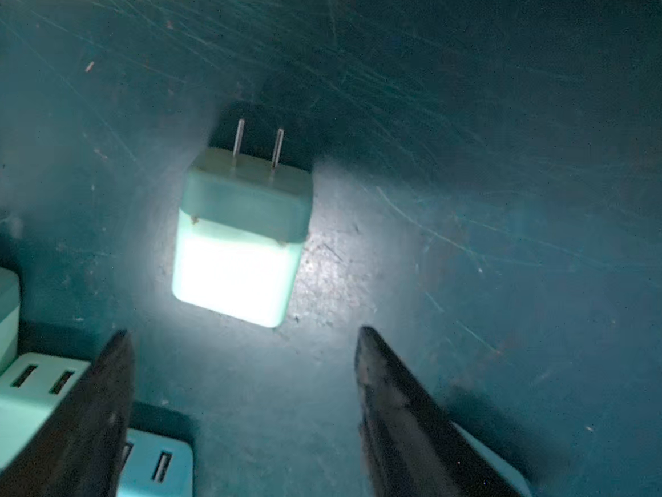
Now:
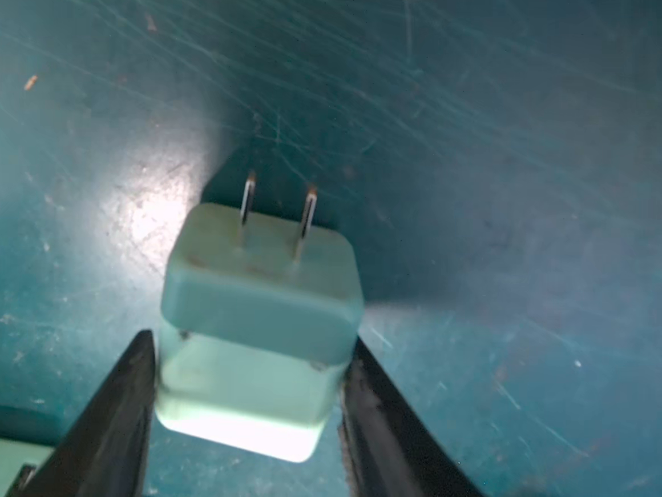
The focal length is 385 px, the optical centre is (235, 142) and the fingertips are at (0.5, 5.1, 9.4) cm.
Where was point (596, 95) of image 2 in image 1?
[458, 63]
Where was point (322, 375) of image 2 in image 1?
[285, 251]
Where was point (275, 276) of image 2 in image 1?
[256, 181]
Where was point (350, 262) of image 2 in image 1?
[300, 179]
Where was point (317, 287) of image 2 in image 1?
[282, 189]
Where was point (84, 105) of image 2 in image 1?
[124, 81]
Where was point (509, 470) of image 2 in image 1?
[442, 369]
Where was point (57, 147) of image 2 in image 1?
[105, 111]
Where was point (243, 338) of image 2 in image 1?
[233, 222]
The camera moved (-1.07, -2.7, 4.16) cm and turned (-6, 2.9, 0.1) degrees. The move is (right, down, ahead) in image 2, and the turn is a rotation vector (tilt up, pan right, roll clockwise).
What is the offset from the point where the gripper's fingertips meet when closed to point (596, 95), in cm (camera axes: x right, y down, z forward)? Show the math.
In image 1: (458, 63)
Lens distortion: small
With the camera's turn undone = (458, 63) rotated by (6, -2.9, -0.1) degrees = (438, 22)
Shift in x = 438 - 596 = -158 px
Pixels from centre = 438 - 235 = 203 px
Depth = (focal length · move right - pixels from centre · move ahead) / shift = (385 · (-1.07) - 203 · 4.16) / (-158) = (-411.95 - 844.48) / (-158) = -1256.43 / (-158) = 8.0 cm
Right of the camera = (x - centre x) · depth / focal length = (596 - 235) · 8.0 / 385 = 7.5 cm
Down from the camera = (y - centre y) · depth / focal length = (95 - 142) · 8.0 / 385 = -1.0 cm
Offset = (right, down, depth) - fingertips = (7.5, -1.0, 8.0) - (0.5, 5.1, 9.4) = (7.0, -6.1, -1.4) cm
Between the fingers? no
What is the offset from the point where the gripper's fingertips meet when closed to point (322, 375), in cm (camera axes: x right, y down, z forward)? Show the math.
In image 1: (285, 251)
Lens distortion: small
With the camera's turn undone = (285, 251) rotated by (6, -2.9, -0.1) degrees = (264, 208)
Shift in y = 208 - 375 = -167 px
Pixels from centre = 208 - 142 = 66 px
Depth = (focal length · move down - pixels from centre · move ahead) / shift = (385 · (-2.7) - 66 · 4.16) / (-167) = (-1039.5 - 274.56) / (-167) = -1314.06 / (-167) = 7.9 cm
Right of the camera ≈ 1.8 cm
Down from the camera ≈ 4.5 cm
Offset = (right, down, depth) - fingertips = (1.8, 4.5, 7.9) - (0.5, 5.1, 9.4) = (1.3, -0.6, -1.5) cm
Between the fingers? maybe
